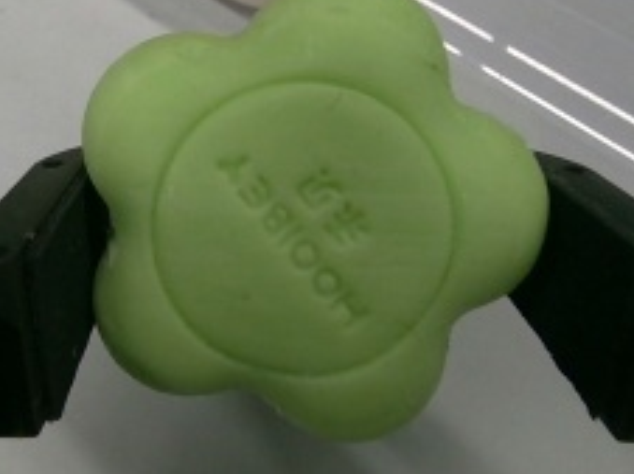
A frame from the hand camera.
Query: Can the hand, opened 36 mm, get around the green soap? (Y/N)
Result: N
Query: camera to the green soap distance pls
Result: 73 mm
